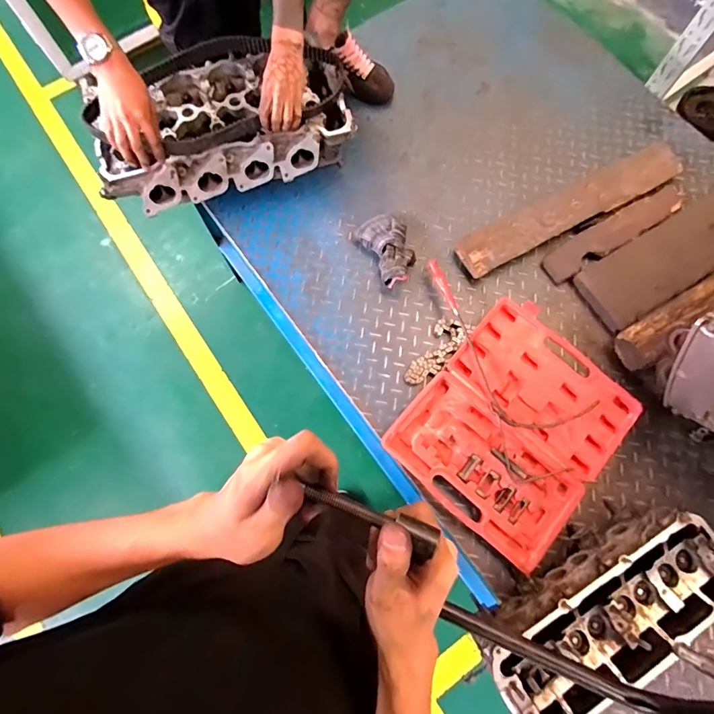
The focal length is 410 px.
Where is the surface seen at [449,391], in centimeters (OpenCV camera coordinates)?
(18.0, 6.7, 80.1)

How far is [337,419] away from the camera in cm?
152.4

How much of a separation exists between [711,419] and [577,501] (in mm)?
270

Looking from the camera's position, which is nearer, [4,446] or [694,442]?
[694,442]

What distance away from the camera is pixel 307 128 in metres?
0.833

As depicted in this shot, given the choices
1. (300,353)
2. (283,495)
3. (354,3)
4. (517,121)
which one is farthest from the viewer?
(354,3)

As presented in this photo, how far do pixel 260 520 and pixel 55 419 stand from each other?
171.4 cm

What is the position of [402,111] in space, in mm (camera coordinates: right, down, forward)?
(113, -612, 1030)

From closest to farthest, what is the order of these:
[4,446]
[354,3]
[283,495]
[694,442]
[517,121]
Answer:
[283,495] < [694,442] < [517,121] < [4,446] < [354,3]

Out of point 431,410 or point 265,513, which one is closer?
point 265,513

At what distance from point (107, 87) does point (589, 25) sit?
7.781 ft

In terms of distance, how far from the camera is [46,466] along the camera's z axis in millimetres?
1517

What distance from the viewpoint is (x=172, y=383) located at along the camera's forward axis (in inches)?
61.16

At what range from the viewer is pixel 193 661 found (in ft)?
0.953

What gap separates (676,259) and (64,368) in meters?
2.008

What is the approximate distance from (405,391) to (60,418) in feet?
4.786

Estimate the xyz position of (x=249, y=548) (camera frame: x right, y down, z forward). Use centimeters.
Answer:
(-7.2, 12.8, 27.5)

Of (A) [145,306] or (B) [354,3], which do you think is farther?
(B) [354,3]

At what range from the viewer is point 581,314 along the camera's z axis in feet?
2.892

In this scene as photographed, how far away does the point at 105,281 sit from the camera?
172.7 centimetres

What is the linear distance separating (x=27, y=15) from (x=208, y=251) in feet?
3.504

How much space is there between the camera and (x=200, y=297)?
1.642 m

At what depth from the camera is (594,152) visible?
3.234 feet
